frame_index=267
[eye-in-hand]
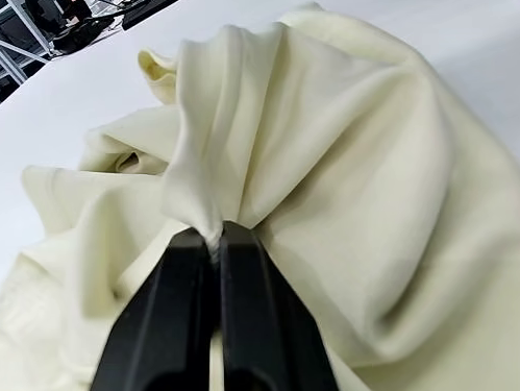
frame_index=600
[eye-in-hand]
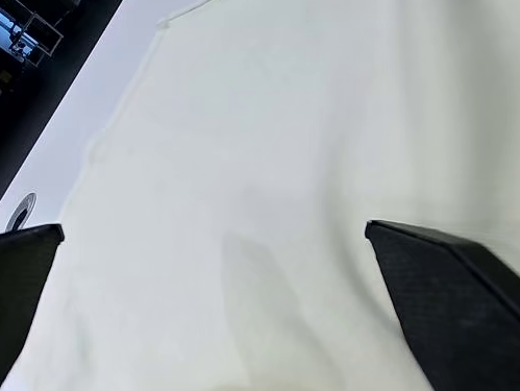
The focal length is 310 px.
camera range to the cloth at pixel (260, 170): 16.7 centimetres
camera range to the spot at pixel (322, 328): 10.9 centimetres
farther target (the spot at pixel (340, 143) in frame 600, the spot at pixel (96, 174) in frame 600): the spot at pixel (96, 174) in frame 600
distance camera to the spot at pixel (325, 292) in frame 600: 11.4 centimetres
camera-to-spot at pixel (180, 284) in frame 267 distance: 6.4 centimetres
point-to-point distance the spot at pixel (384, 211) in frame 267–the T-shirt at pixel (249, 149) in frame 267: 4.9 centimetres
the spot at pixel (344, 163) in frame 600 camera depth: 13.6 centimetres
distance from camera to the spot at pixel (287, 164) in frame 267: 11.1 centimetres
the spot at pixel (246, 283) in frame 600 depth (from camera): 13.6 centimetres
